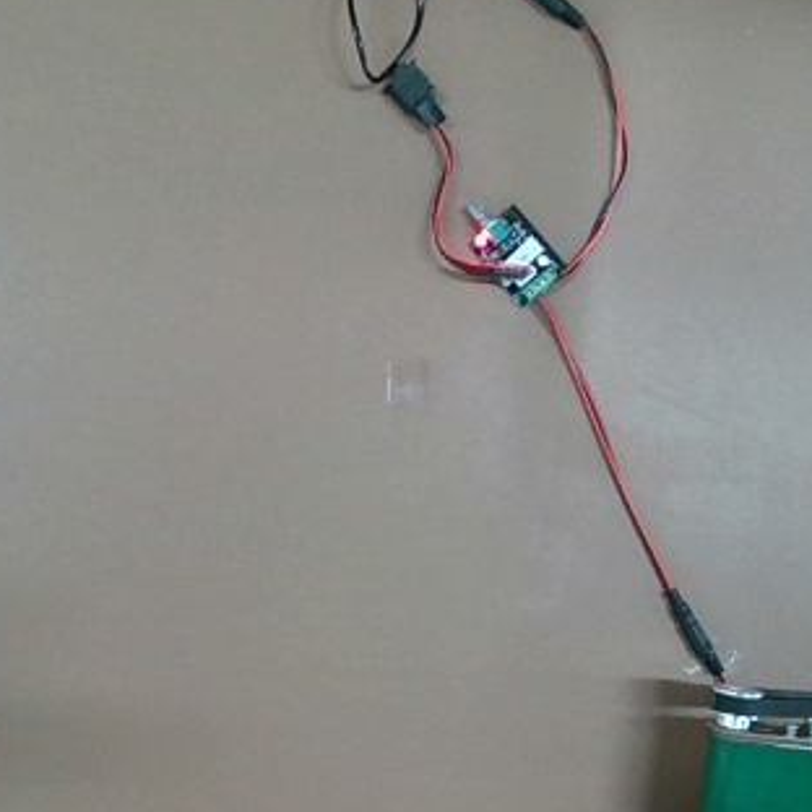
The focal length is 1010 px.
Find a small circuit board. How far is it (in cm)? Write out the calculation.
Location: (506, 240)
Opposite edges: (480, 212), (546, 290)
Size in pixels = √((546 − 480)² + (290 − 212)²) = 102 px
True size ≈ 5.9 cm
Depth = focal length × true size ÷ size in pixels = 1010 × 5.9 ÷ 102 = 58.4 cm
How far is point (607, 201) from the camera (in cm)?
58.8
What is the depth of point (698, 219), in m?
0.592
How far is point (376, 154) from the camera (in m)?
0.579
